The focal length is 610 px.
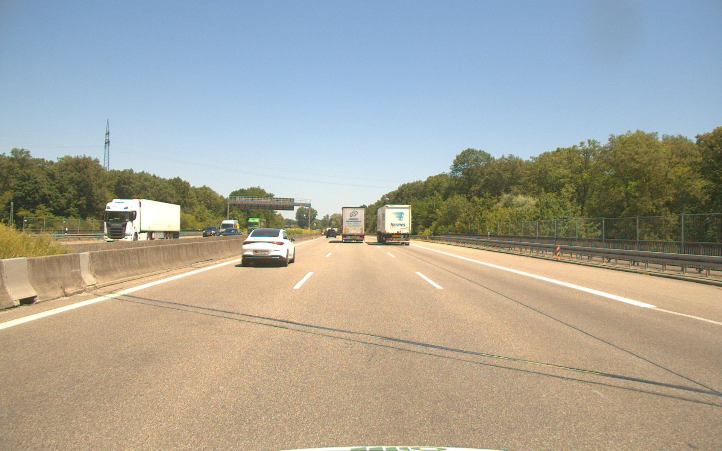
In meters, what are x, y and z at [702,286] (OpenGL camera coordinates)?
(9.68, -1.77, -17.53)

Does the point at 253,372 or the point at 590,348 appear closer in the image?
the point at 253,372

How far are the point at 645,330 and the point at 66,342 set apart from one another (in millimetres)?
8765

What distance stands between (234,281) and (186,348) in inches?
417

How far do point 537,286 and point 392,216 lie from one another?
41.2 meters

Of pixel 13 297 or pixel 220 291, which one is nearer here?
pixel 13 297

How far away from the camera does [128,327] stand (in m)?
9.76

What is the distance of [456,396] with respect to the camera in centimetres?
579

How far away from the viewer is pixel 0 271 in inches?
446

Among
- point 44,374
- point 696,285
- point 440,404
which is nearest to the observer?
point 440,404

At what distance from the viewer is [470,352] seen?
310 inches

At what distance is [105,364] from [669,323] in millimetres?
9018

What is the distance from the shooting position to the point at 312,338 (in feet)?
29.3

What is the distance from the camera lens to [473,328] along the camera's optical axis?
9.90 meters

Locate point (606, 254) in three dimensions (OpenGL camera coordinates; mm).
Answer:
(10312, -1323, -26130)

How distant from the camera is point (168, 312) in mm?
11731

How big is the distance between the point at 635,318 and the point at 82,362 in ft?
29.8

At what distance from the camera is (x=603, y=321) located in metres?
10.6

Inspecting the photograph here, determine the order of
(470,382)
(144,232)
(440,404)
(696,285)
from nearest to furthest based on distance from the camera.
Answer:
1. (440,404)
2. (470,382)
3. (696,285)
4. (144,232)

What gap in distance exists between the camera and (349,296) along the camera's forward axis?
1458cm

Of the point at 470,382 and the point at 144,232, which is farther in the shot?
the point at 144,232

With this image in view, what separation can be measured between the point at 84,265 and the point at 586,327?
37.7ft

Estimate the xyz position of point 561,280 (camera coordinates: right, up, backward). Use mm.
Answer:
(6283, -1797, -19619)
